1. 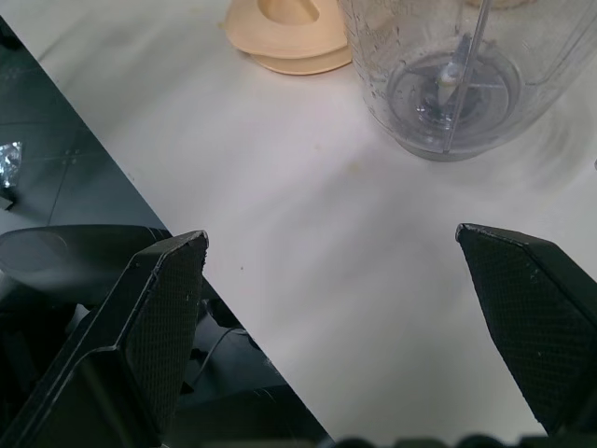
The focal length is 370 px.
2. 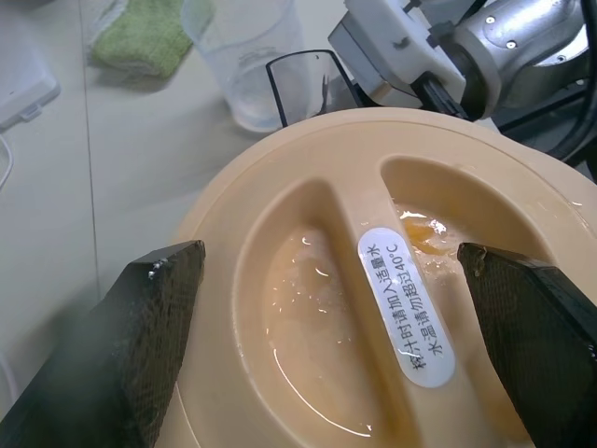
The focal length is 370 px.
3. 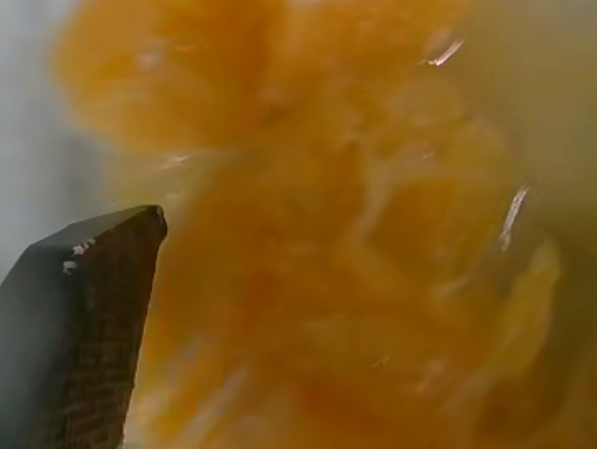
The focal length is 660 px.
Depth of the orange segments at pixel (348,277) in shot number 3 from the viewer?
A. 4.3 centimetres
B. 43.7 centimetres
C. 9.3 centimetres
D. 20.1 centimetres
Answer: C.
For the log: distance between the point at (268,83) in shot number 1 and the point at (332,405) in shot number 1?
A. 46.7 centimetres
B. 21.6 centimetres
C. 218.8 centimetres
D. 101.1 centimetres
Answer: B.
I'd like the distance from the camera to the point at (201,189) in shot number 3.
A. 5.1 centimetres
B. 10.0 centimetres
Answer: B.
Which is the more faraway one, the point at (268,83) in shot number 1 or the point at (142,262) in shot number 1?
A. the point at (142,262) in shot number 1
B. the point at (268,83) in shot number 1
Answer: B.
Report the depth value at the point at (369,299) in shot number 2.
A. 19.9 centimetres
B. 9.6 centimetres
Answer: B.
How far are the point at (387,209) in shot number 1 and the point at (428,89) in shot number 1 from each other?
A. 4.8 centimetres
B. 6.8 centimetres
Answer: B.
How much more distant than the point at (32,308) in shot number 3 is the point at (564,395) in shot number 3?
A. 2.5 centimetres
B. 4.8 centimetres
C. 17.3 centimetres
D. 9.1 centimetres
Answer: A.
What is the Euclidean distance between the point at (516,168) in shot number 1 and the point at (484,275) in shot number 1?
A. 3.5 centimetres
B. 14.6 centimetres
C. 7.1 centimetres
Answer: B.
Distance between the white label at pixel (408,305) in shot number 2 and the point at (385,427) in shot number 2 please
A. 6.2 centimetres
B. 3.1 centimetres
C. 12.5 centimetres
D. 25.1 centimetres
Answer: B.
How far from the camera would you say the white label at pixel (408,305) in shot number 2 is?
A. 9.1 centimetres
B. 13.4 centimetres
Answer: A.
